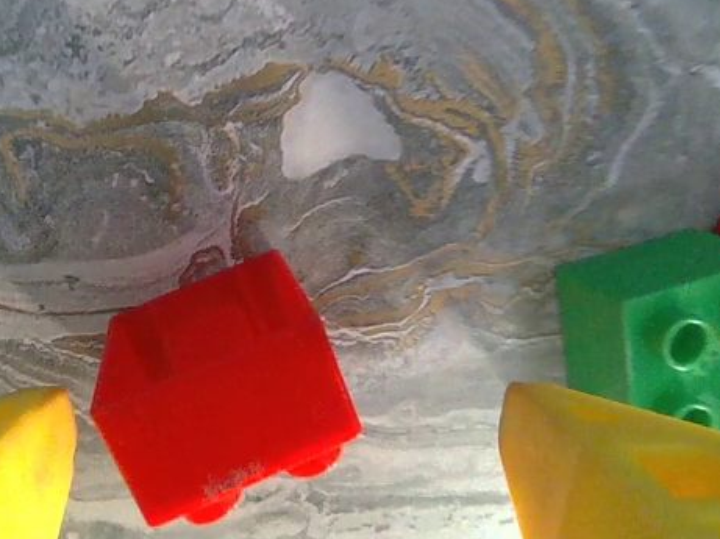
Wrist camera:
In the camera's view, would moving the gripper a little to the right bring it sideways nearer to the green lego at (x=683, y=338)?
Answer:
yes
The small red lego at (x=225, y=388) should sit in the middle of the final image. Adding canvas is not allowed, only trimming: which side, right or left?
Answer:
right
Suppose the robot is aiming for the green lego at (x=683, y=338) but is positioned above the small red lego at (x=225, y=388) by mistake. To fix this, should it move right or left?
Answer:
right
